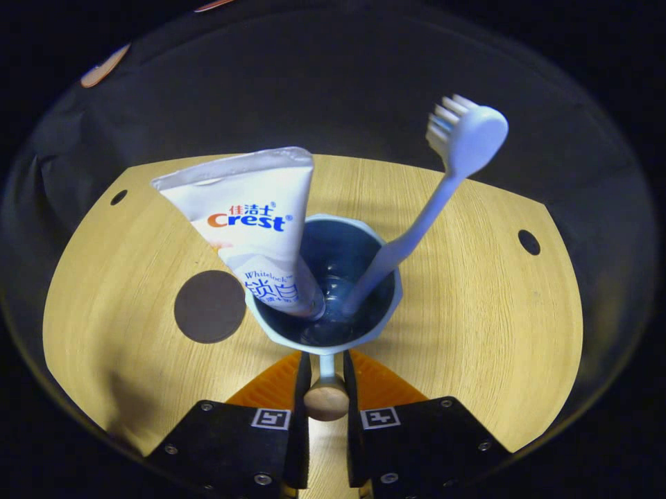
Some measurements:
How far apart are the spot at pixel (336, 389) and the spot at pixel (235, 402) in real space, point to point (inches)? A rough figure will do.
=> They're about 2 inches apart.
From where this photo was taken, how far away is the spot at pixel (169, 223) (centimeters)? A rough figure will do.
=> It's 26 centimeters away.
